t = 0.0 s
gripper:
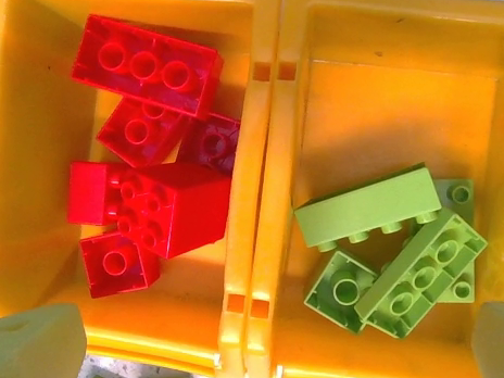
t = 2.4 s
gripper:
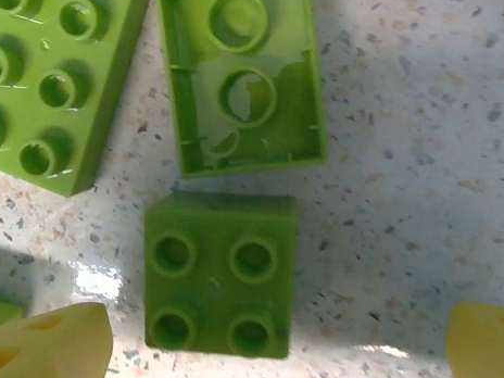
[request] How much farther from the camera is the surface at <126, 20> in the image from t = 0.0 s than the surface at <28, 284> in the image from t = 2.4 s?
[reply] 7.6 centimeters.
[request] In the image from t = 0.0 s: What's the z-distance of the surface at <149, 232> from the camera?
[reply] 18.6 centimeters.
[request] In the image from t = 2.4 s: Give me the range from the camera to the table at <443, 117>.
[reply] 9.6 centimeters.
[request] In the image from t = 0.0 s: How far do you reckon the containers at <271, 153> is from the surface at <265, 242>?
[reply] 3.3 centimeters.
